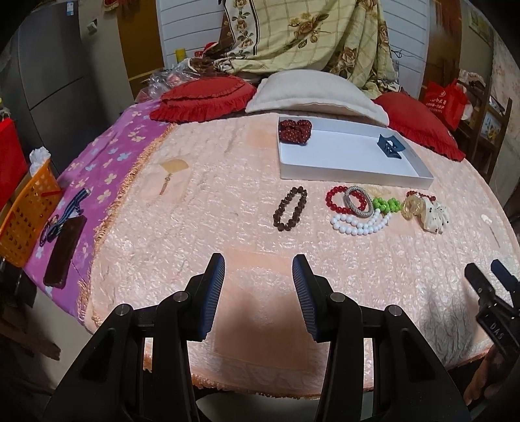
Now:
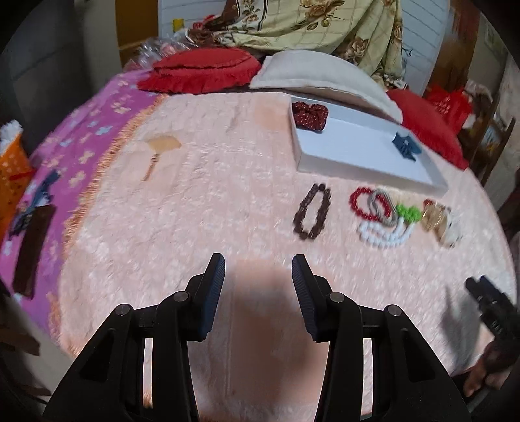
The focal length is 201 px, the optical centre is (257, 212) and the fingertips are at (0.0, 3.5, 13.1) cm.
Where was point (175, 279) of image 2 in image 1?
[180, 261]
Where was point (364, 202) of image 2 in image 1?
[339, 198]
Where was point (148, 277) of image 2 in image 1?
[160, 261]
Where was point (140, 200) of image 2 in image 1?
[156, 208]
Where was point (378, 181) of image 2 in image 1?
[357, 180]
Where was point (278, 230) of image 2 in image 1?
[261, 224]
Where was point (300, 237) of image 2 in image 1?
[278, 229]
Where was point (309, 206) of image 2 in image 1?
[288, 205]
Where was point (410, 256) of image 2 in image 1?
[387, 241]
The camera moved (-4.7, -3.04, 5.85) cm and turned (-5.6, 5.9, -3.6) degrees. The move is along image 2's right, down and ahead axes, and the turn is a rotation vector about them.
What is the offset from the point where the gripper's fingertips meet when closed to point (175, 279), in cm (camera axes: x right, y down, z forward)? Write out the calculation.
In image 1: (180, 261)
Lens distortion: too large to triangulate
Depth by eye ≈ 17.2 cm
Right of the camera ≈ -7.8 cm
Down from the camera ≈ 6.4 cm
From the fingertips = (right, down, depth) − fingertips = (-7.8, 6.4, 17.2) − (0.0, 3.5, 13.1) = (-7.8, 2.9, 4.1) cm
Would the fingertips close on that exact spot? no
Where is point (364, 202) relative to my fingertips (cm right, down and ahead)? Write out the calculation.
In image 1: (339, 198)
Lens distortion: too large to triangulate
Depth by eye ≈ 25.4 cm
Right of the camera ≈ 15.0 cm
Down from the camera ≈ -1.5 cm
From the fingertips = (right, down, depth) − fingertips = (15.0, -1.5, 25.4) − (0.0, 3.5, 13.1) = (15.0, -5.0, 12.3) cm
Would the fingertips close on that exact spot? no
